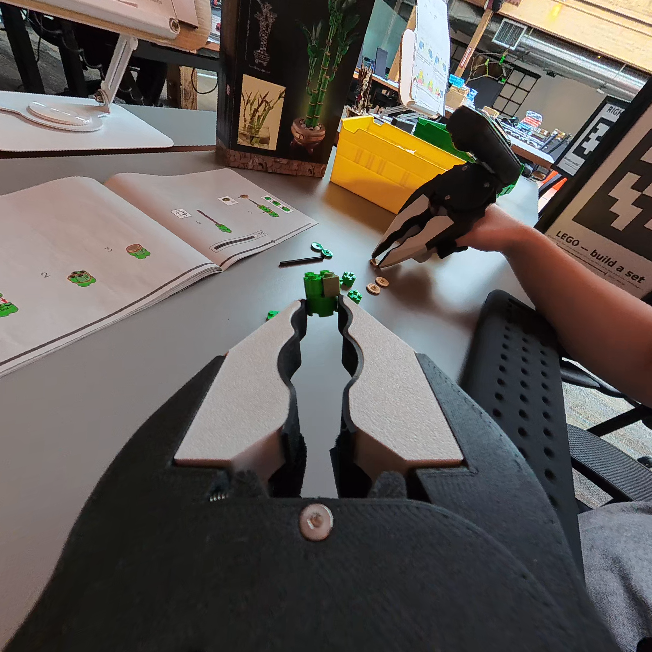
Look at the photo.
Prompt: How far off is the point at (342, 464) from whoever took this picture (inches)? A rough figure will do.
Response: 7 in or so.

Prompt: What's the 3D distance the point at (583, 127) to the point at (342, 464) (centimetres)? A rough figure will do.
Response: They're about 198 cm apart.

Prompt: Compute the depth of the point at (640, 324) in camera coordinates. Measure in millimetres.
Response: Its depth is about 323 mm.

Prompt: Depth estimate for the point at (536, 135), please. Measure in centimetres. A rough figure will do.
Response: The point at (536, 135) sits about 457 cm away.

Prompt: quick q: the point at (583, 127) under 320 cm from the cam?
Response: yes

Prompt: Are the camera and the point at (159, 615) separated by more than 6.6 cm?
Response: no

